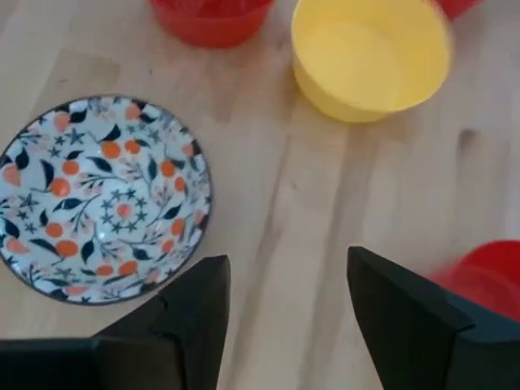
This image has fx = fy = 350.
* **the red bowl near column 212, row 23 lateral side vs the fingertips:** left
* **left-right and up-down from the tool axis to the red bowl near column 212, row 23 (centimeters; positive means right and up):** -4.0, 8.8
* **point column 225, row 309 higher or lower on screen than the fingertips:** lower
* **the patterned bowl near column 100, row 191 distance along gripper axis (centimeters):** 12.6
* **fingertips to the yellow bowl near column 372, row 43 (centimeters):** 25.4
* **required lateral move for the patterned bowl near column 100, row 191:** left
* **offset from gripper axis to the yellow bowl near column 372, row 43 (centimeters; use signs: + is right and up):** 8.9, 7.7
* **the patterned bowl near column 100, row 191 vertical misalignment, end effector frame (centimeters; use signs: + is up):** -2.0
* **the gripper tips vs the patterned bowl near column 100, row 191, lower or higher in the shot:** lower
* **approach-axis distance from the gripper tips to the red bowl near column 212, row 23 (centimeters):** 18.0
